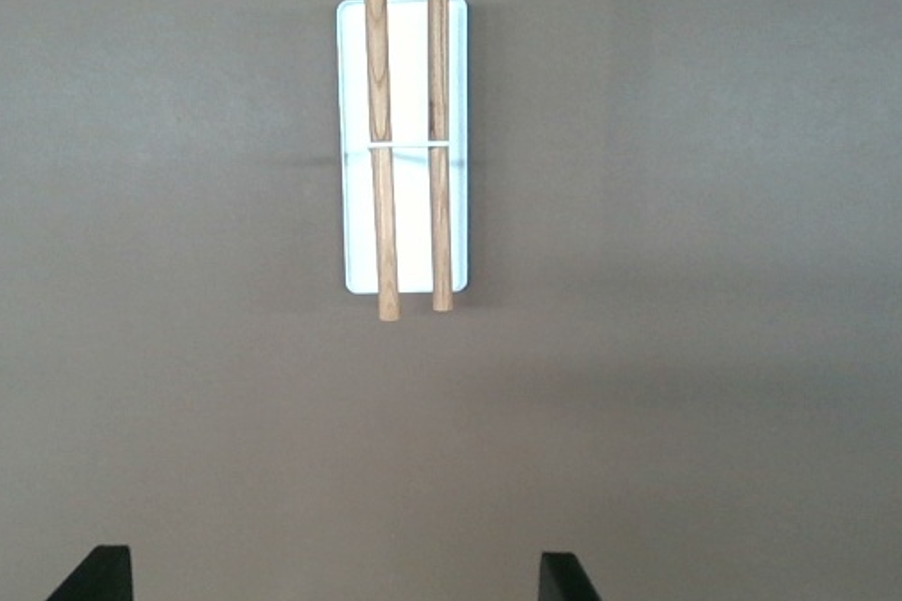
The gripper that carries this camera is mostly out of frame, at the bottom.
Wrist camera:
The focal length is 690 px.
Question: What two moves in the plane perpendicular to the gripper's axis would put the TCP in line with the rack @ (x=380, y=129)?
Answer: 1.0 centimeters to the right and 16.8 centimeters up.

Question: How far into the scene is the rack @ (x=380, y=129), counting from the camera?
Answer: Approximately 45.4 centimeters.

